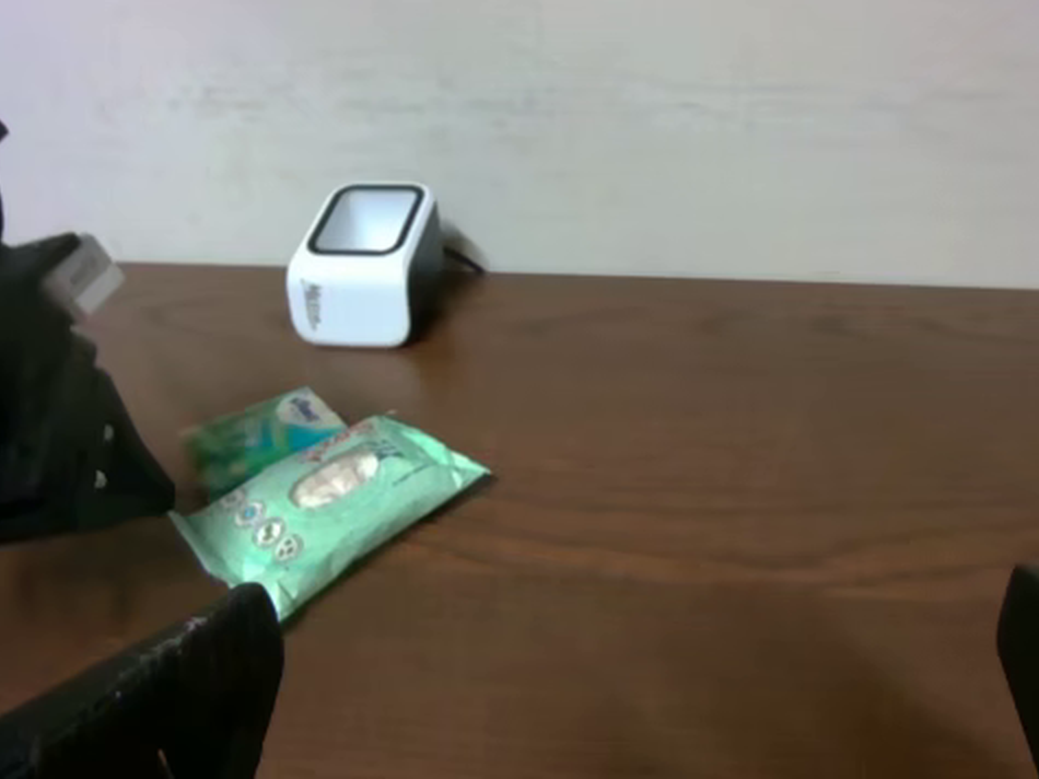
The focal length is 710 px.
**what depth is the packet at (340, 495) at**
Estimated at 12.9 inches.

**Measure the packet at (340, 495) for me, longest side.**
Roughly 4.4 inches.

